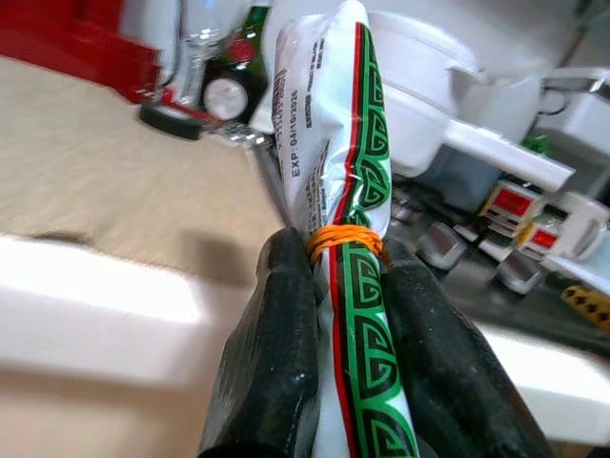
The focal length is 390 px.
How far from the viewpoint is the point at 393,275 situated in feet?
0.239

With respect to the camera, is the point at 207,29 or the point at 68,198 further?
the point at 207,29

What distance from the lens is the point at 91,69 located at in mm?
403

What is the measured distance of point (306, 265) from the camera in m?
0.076

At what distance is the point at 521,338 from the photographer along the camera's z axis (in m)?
0.236

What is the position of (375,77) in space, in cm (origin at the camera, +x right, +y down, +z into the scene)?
(1.9, -4.0, 10.5)

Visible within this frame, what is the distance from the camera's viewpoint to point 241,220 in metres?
0.230

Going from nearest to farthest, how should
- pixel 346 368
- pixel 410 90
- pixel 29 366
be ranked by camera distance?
pixel 346 368 → pixel 29 366 → pixel 410 90

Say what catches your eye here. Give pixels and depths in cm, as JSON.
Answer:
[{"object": "rolled packet", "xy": [336, 171], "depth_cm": 9.1}]

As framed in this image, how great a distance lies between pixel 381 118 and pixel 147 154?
0.220 meters

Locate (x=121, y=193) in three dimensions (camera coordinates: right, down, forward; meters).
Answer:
(-0.094, -0.016, 0.197)

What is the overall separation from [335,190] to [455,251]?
193mm

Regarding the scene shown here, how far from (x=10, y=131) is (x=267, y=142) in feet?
0.959

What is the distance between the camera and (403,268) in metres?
0.074

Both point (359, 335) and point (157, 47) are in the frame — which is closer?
point (359, 335)

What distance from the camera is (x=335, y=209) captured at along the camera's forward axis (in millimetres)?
86

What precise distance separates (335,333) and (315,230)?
27mm

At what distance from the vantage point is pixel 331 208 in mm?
87
